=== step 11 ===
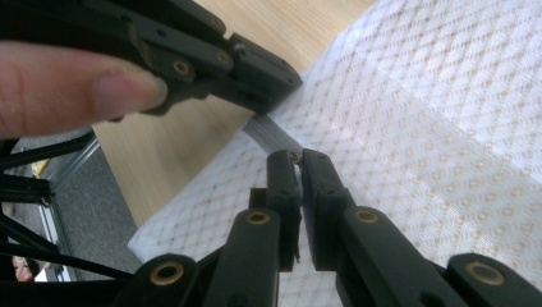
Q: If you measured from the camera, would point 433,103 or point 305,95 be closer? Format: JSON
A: {"value": "point 433,103"}
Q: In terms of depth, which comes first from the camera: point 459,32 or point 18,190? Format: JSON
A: {"value": "point 459,32"}
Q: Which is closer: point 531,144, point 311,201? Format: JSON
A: {"value": "point 311,201"}
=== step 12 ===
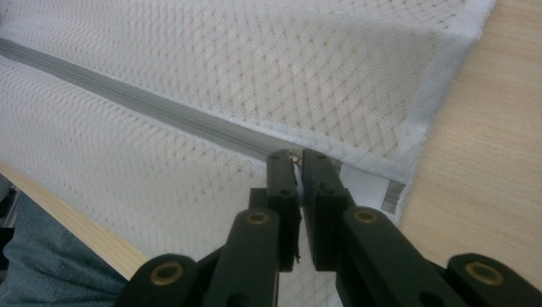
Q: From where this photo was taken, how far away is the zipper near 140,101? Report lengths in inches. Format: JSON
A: {"value_in": 7.8}
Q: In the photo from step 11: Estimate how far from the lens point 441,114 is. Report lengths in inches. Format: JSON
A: {"value_in": 4.7}
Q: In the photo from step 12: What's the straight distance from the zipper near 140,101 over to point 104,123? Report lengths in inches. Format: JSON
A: {"value_in": 1.2}
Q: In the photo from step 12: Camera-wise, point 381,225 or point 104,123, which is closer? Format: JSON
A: {"value": "point 381,225"}
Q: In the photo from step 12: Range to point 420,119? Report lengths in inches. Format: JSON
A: {"value_in": 4.8}
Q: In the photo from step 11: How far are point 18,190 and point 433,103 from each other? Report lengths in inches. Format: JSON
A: {"value_in": 48.5}
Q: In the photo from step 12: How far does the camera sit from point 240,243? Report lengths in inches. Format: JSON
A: {"value_in": 2.4}
